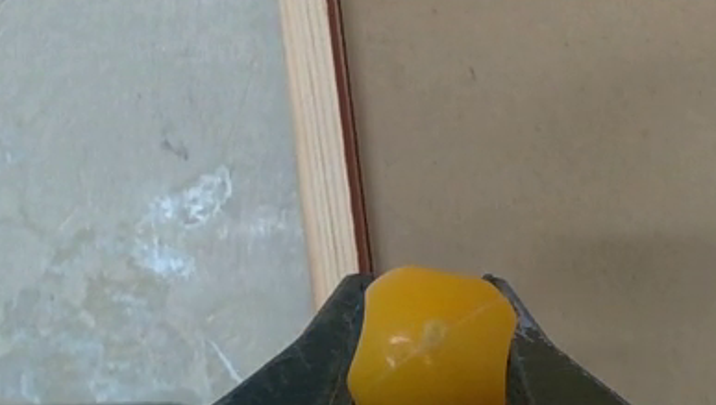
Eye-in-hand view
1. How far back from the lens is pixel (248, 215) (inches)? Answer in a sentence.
The estimated depth of pixel (248, 215) from the camera is 9.6 inches.
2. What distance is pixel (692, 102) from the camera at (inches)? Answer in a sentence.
The estimated depth of pixel (692, 102) from the camera is 7.8 inches.
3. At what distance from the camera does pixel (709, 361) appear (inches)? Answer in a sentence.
Pixel (709, 361) has a depth from the camera of 7.8 inches.
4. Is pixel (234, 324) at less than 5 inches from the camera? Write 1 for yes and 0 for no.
0
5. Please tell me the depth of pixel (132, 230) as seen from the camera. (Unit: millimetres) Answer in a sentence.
In camera coordinates, pixel (132, 230) has a depth of 255 millimetres.
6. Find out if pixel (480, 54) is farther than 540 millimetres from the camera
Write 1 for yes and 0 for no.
0
